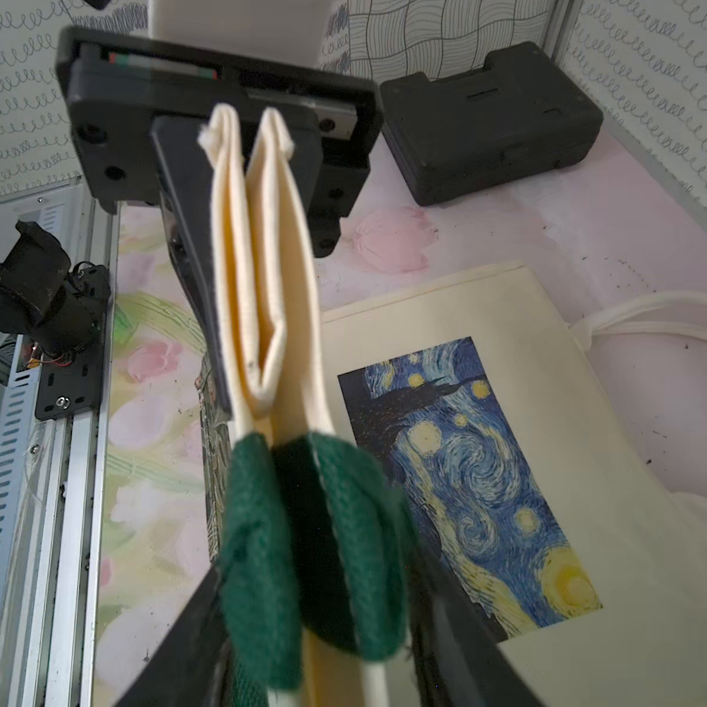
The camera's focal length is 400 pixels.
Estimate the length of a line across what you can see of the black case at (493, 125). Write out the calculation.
True size: about 15.9 cm
Edge pixels: (477, 69), (509, 180)
Size in the image = sqrt((509 - 477)^2 + (180 - 69)^2) = 116 px
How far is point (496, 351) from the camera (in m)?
0.399
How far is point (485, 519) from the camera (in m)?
0.339
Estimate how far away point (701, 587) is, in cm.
29.4
